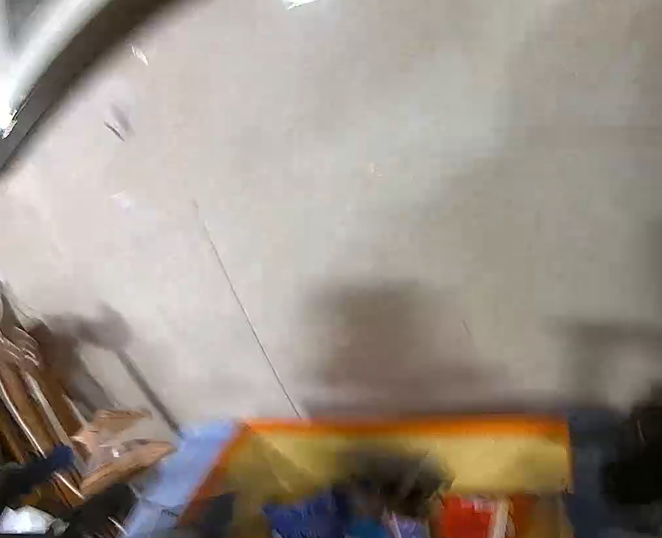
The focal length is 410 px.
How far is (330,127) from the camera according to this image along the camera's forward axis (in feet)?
1.006

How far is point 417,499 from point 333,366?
0.529 ft

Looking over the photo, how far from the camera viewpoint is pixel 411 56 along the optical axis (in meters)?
0.261

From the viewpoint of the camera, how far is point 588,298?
276 millimetres

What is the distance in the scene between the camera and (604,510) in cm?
27.2

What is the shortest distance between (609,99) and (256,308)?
0.370 metres

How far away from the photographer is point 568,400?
1.064ft

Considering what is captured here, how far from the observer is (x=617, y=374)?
0.290 m

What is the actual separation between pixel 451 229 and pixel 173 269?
0.308 m

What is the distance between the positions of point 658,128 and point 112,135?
50.7cm

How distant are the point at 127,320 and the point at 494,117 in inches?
20.55

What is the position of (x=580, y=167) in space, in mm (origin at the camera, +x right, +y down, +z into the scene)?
(169, -80, 241)

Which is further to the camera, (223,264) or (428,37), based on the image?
(223,264)

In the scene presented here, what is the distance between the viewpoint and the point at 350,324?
38.2 cm

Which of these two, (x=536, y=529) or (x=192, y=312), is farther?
(x=192, y=312)

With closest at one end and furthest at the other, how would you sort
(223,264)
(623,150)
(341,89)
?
(623,150) < (341,89) < (223,264)

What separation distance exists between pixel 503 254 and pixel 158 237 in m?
0.356

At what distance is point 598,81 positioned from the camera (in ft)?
0.701

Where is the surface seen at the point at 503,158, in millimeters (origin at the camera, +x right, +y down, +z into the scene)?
(118, -83, 263)

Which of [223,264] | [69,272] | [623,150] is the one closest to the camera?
[623,150]

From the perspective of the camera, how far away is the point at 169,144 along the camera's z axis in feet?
1.219

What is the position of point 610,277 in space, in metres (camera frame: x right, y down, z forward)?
(0.214, -0.003, 0.261)

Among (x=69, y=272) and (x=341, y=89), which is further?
(x=69, y=272)
